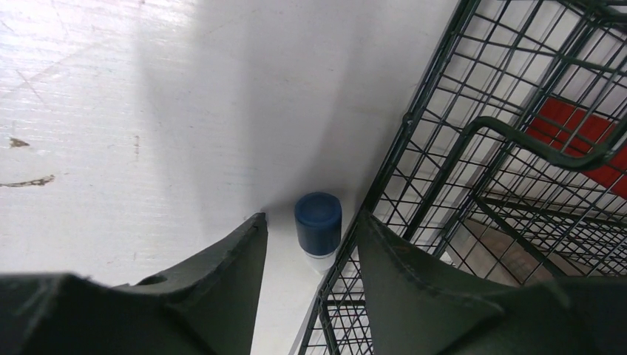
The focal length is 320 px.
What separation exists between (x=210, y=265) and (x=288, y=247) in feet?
0.28

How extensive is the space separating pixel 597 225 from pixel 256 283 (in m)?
0.24

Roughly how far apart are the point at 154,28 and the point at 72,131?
47 mm

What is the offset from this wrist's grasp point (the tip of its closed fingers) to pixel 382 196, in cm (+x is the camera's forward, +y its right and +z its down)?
(0.9, 3.5, -1.0)

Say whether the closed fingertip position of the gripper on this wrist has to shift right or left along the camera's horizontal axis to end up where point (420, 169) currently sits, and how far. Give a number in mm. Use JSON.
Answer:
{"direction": "right", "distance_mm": 53}

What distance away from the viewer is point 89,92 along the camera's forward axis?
4.07 inches

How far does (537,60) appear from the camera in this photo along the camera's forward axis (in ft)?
0.44

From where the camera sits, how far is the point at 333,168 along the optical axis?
0.14 meters

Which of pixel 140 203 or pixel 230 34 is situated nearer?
pixel 230 34

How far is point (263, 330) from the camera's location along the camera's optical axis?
8.05 inches

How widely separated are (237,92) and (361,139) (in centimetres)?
5.5

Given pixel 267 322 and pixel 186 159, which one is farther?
pixel 267 322

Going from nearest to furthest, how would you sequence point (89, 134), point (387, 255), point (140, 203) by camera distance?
1. point (387, 255)
2. point (89, 134)
3. point (140, 203)

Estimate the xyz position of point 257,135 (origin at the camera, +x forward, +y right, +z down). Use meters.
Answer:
(0.126, -0.022, -0.018)

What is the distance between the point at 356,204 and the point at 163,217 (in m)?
0.09

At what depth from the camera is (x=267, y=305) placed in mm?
190

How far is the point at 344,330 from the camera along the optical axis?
223 millimetres

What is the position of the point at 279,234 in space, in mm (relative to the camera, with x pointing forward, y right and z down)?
(159, -17, 27)

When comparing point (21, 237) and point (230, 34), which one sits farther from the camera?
point (21, 237)

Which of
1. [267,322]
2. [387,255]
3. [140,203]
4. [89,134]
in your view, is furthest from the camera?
[267,322]

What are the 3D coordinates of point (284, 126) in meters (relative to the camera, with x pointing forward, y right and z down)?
(0.127, -0.012, -0.021)

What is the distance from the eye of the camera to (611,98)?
0.16 metres

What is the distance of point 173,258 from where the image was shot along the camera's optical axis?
15.2 centimetres

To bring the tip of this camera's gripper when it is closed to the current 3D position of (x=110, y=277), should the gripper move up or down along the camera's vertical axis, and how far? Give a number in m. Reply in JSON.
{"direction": "down", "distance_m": 0.028}

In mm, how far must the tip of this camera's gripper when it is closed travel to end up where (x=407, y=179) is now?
49

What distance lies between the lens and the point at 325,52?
11.4 cm
